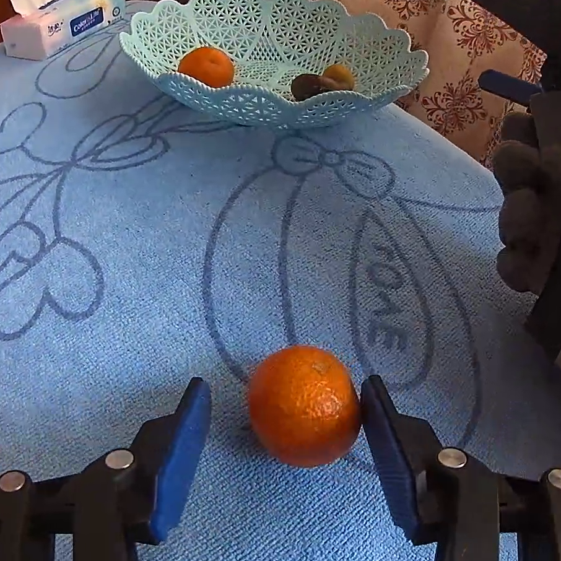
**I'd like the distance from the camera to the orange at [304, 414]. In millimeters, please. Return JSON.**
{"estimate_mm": 104}

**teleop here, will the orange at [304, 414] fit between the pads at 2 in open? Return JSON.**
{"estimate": true}

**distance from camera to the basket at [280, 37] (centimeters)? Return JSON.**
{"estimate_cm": 29.8}

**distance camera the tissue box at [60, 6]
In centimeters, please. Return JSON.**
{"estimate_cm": 26.6}

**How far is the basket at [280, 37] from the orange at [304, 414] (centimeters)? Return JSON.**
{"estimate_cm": 33.1}

